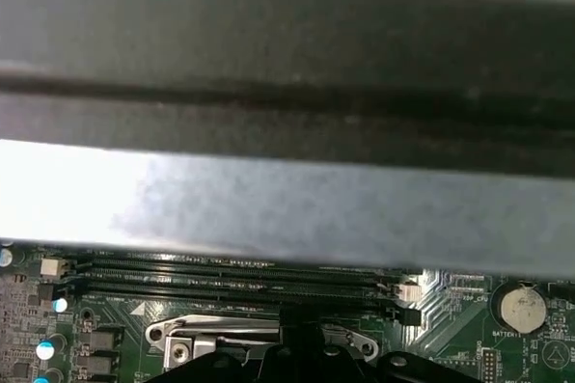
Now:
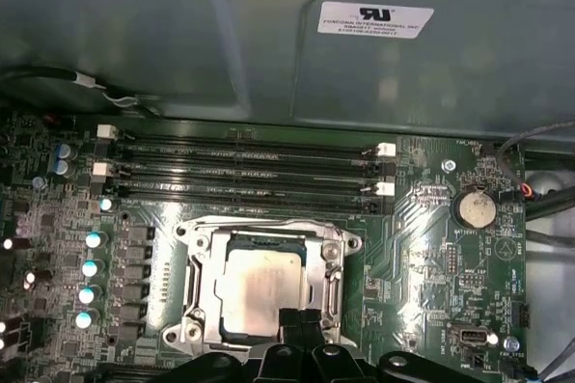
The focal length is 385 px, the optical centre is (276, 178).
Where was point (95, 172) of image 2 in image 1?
[44, 270]
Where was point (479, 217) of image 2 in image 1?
[524, 319]
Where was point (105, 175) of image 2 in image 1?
[57, 274]
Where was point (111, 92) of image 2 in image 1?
hidden
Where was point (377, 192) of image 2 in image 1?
[400, 296]
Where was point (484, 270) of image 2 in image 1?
[529, 382]
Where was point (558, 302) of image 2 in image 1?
out of view
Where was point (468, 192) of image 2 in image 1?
[512, 287]
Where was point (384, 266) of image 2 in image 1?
hidden
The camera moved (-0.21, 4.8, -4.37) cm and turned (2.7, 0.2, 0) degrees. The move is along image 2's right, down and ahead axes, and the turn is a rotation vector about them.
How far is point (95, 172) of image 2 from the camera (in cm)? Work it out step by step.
Match in image 1: (44, 270)
Lens distortion: small
With the camera's turn undone = (44, 270) rotated by (-2.7, -0.2, 0) degrees = (39, 290)
Disparity in y = 290 − 172 = 118 px
Pixels from centre = 290 − 178 = 112 px
Depth = (focal length × move down − pixels from centre × move ahead) ÷ disparity = (385 × 4.8 − 112 × (-4.37)) ÷ 118 = (1848 − (-489.44)) ÷ 118 = 2337.44 ÷ 118 = 19.8 cm
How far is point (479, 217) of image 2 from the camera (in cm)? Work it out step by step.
Match in image 1: (524, 319)
Lens distortion: small
With the camera's turn undone = (524, 319) rotated by (-2.7, -0.2, 0) degrees = (527, 340)
Disparity in y = 340 − 217 = 123 px
Pixels from centre = 340 − 178 = 162 px
Depth = (focal length × move down − pixels from centre × move ahead) ÷ disparity = (385 × 4.8 − 162 × (-4.37)) ÷ 123 = (1848 − (-707.94)) ÷ 123 = 2555.94 ÷ 123 = 20.8 cm
